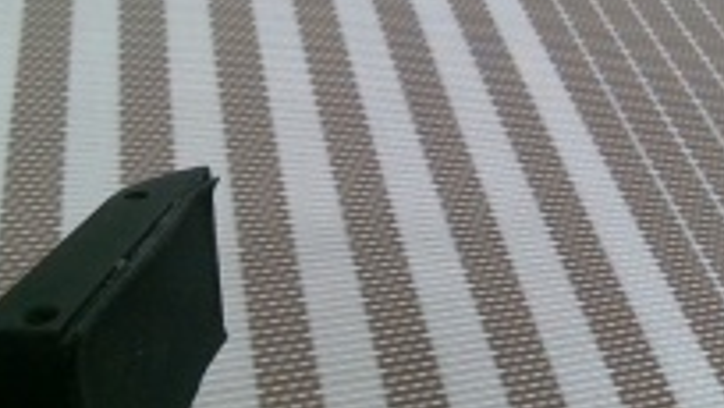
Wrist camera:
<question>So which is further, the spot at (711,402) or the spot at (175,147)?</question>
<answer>spot at (175,147)</answer>
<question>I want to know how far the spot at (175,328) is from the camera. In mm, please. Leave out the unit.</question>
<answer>87</answer>
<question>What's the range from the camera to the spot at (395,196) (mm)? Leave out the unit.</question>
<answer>175</answer>
